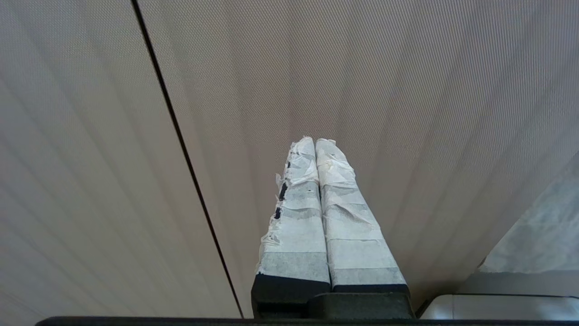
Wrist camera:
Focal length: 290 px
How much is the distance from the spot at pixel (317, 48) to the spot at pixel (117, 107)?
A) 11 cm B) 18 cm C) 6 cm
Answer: B)
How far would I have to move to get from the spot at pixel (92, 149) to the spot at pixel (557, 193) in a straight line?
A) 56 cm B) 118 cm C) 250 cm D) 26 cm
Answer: A)
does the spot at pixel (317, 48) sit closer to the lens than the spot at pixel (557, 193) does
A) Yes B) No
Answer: A)
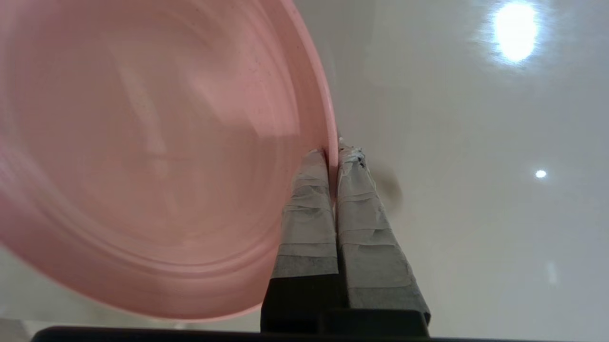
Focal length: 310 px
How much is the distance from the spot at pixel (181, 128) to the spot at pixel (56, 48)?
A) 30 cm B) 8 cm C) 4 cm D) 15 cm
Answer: B)
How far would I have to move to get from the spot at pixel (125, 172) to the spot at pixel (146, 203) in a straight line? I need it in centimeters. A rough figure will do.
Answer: 2 cm
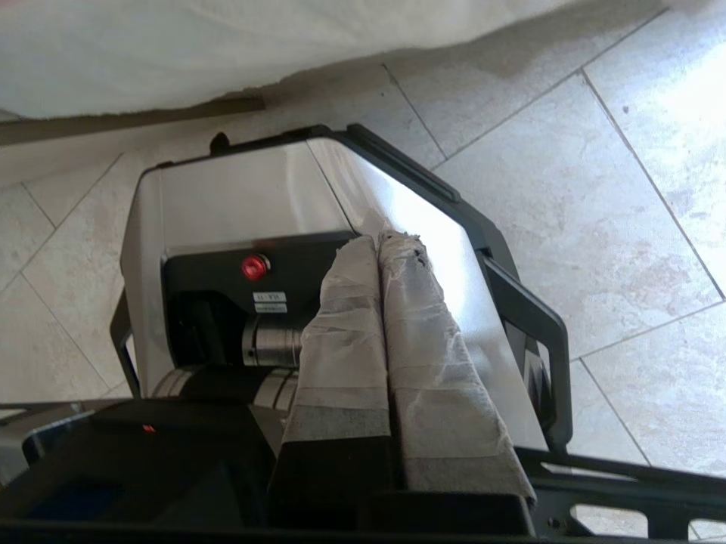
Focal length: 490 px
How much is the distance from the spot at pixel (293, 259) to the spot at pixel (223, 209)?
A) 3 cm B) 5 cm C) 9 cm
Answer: C)
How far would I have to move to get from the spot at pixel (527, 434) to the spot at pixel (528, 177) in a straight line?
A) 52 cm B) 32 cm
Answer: B)
